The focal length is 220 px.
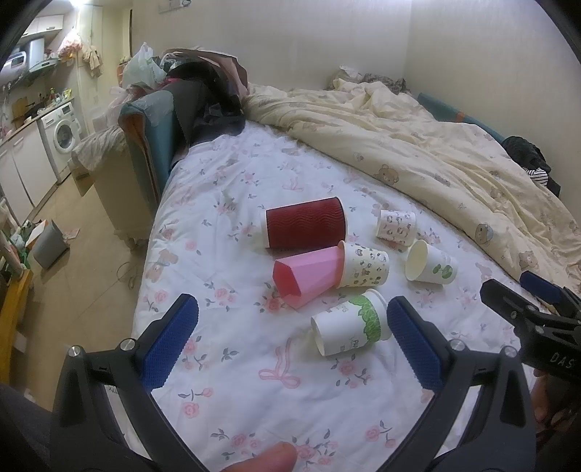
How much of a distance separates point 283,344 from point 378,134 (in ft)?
1.998

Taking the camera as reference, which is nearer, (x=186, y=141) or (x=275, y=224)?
(x=275, y=224)

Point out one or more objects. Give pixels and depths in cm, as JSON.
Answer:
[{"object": "red ribbed cup", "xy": [304, 227], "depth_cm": 33.0}, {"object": "green-banded cup", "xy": [348, 329], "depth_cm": 22.1}, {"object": "panda cup", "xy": [395, 227], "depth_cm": 37.6}, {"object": "tree cup", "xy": [430, 263], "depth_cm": 30.1}, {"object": "cartoon cup", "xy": [364, 265], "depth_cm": 29.0}, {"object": "pink cup", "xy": [308, 272], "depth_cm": 27.0}]

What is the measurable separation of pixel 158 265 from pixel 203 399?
205 millimetres

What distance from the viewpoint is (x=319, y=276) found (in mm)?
276

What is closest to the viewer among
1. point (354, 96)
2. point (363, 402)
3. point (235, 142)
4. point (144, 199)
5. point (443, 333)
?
point (363, 402)

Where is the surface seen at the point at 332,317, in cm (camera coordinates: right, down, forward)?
(4.4, 9.4, 23.3)

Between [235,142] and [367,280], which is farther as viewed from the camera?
[235,142]

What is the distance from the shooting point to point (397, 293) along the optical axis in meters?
0.318

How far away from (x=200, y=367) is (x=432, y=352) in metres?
0.246

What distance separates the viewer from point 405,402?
19.1 centimetres

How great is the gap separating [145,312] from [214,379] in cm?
12.9

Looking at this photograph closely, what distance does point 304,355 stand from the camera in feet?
0.801

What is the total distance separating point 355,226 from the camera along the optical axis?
0.435 metres

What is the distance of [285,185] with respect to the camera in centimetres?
50.4

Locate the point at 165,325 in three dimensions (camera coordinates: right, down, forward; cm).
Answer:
(-5.4, 4.0, 7.9)

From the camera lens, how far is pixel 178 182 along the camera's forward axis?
17.62 inches

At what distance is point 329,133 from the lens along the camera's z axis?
0.613 m
